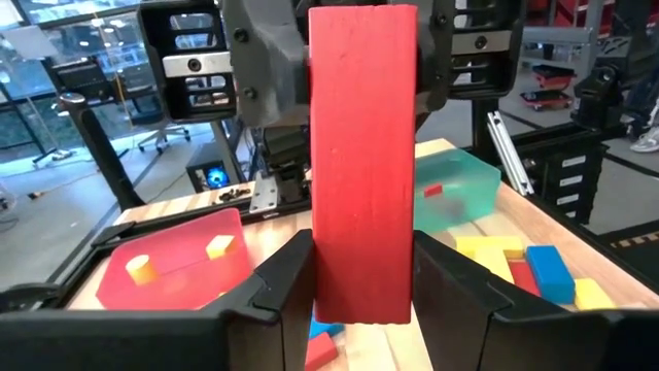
Operator: What's the depth of the red block at <361, 156> in this frame?
(a) 0.2 m (b) 0.1 m
Robot: (b)
Operator: Depth-wise, the point at <530, 163> or the point at <188, 285>: which comes first?
(a) the point at <188, 285> (b) the point at <530, 163>
Robot: (a)
Operator: What is the distance between the camera and the point at <55, 265>?
(a) 2.1 m (b) 4.0 m
Robot: (a)
Operator: Is the distance from the camera to the point at <85, 27> greater than the distance to the point at <282, 43>?
(a) Yes (b) No
Robot: (a)
